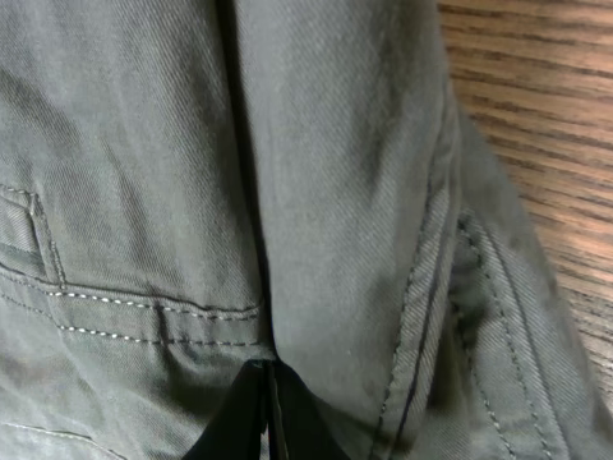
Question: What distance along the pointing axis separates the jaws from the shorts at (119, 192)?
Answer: 2.5 cm

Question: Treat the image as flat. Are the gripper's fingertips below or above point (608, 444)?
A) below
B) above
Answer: B

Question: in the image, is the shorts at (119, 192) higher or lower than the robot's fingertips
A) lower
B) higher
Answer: B

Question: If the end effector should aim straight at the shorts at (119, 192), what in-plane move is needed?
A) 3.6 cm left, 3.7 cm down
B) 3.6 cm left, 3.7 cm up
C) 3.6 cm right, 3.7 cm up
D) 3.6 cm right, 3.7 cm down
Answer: B

